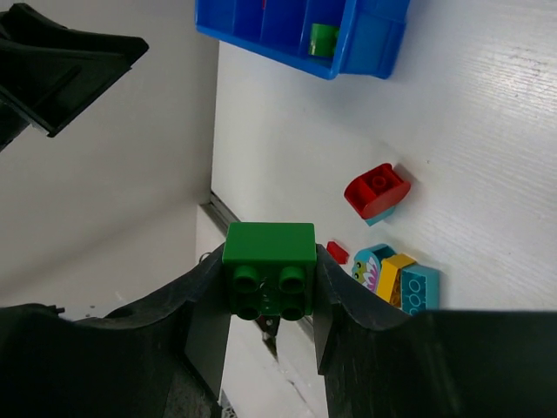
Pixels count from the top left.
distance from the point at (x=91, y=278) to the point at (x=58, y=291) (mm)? ~71 mm.
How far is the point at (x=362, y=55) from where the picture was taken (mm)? ~321 mm.
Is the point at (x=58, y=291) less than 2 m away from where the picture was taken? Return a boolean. True
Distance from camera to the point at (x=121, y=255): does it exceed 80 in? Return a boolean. False
